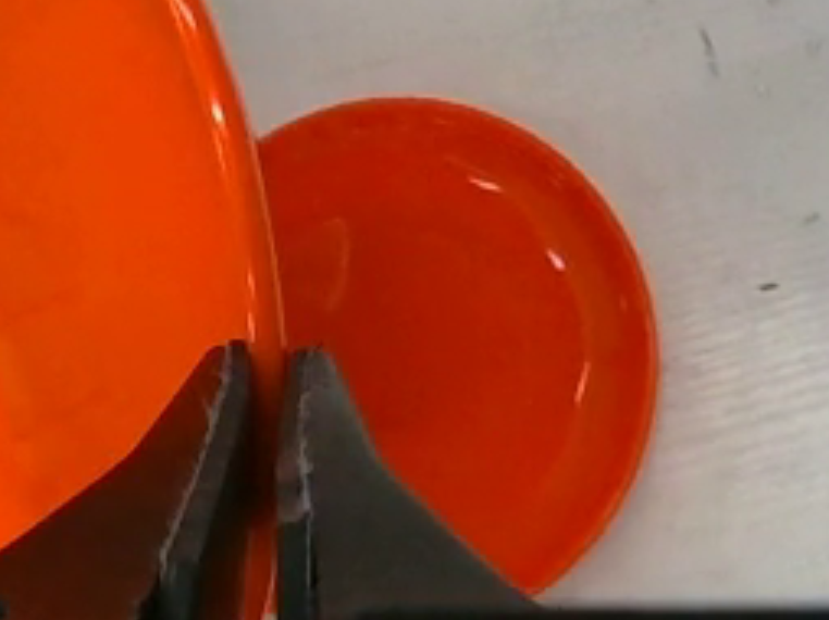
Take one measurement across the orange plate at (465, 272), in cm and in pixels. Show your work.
Physical size ≈ 13.7 cm
Edge pixels: (317, 114), (627, 489)
Size in pixels = √((627 − 317)² + (489 − 114)²) = 487 px
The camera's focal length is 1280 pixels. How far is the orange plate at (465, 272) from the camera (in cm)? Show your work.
Depth = focal length × physical size / size in pixels = 1280 × 13.7 / 487 = 36.0 cm
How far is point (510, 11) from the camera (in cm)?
38.5
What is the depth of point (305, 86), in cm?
40.0
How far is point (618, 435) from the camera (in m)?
0.338
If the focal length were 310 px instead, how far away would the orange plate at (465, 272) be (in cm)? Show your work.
Depth = focal length × physical size / size in pixels = 310 × 13.7 / 487 = 8.7 cm
